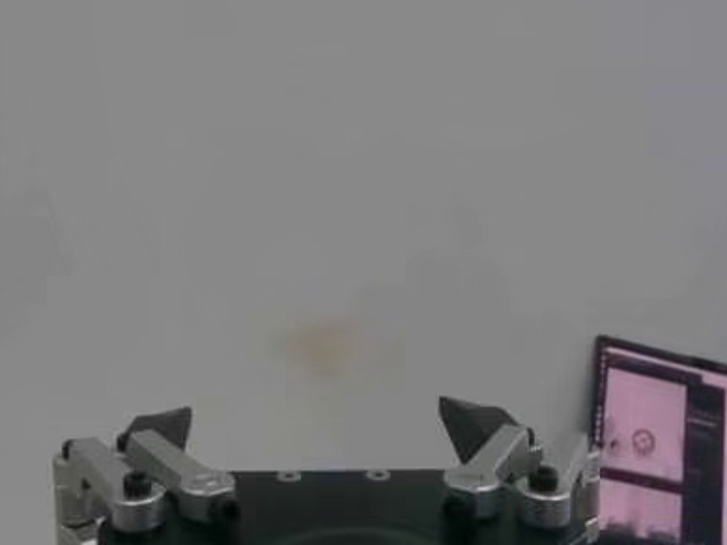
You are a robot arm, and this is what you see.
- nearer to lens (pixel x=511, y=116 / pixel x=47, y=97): pixel x=47, y=97
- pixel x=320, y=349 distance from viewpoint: 0.694 metres
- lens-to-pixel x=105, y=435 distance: 0.623 metres
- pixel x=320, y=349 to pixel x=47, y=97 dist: 0.403 metres
